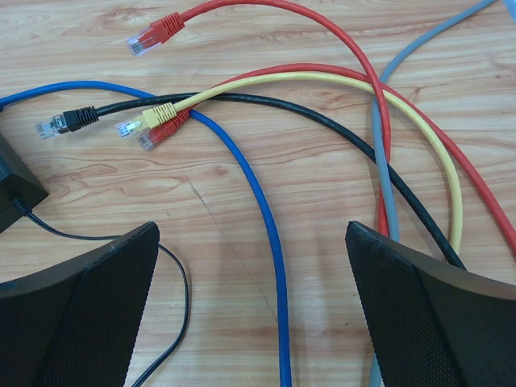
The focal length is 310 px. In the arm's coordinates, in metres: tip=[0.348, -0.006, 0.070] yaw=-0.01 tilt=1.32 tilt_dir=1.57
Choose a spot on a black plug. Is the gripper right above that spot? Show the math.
Black plug: pixel (68, 121)
Spot straight below the gripper: (258, 263)
Error right in the image ≈ -0.135 m
Error up in the image ≈ 0.098 m
Image right, in the arm's axes = (cos(yaw), sin(yaw)) = (cos(-0.01), sin(-0.01)) = (1.000, -0.010)
Image up, in the arm's axes = (-sin(yaw), cos(yaw)) = (0.010, 1.000)
Move = error right × image right + error up × image up = -0.135 × (1.000, -0.010) + 0.098 × (0.010, 1.000) = (-0.134, 0.099) m
Goal = tip + move = (0.348, -0.006) + (-0.134, 0.099) = (0.214, 0.093) m
Distance to move = √((-0.134)² + 0.099²) = 0.167 m
Lined up (within 0.02 m)? 0.167 ≥ 0.02, so no
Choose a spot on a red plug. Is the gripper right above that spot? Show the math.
Red plug: pixel (153, 34)
Spot straight below the gripper: (258, 263)
Error right in the image ≈ -0.069 m
Error up in the image ≈ 0.149 m
Image right, in the arm's axes = (cos(yaw), sin(yaw)) = (cos(-0.01), sin(-0.01)) = (1.000, -0.010)
Image up, in the arm's axes = (-sin(yaw), cos(yaw)) = (0.010, 1.000)
Move = error right × image right + error up × image up = -0.069 × (1.000, -0.010) + 0.149 × (0.010, 1.000) = (-0.068, 0.150) m
Goal = tip + move = (0.348, -0.006) + (-0.068, 0.150) = (0.280, 0.144) m
Distance to move = √((-0.068)² + 0.150²) = 0.165 m
Lined up (within 0.02 m)? 0.165 ≥ 0.02, so no
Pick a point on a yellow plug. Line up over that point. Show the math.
Yellow plug: pixel (149, 119)
Spot straight below the gripper: (258, 263)
Error right in the image ≈ -0.076 m
Error up in the image ≈ 0.098 m
Image right, in the arm's axes = (cos(yaw), sin(yaw)) = (cos(-0.01), sin(-0.01)) = (1.000, -0.010)
Image up, in the arm's axes = (-sin(yaw), cos(yaw)) = (0.010, 1.000)
Move = error right × image right + error up × image up = -0.076 × (1.000, -0.010) + 0.098 × (0.010, 1.000) = (-0.075, 0.099) m
Goal = tip + move = (0.348, -0.006) + (-0.075, 0.099) = (0.273, 0.093) m
Distance to move = √((-0.075)² + 0.099²) = 0.124 m
Already lined up (within 0.02 m)? 0.124 ≥ 0.02, so no
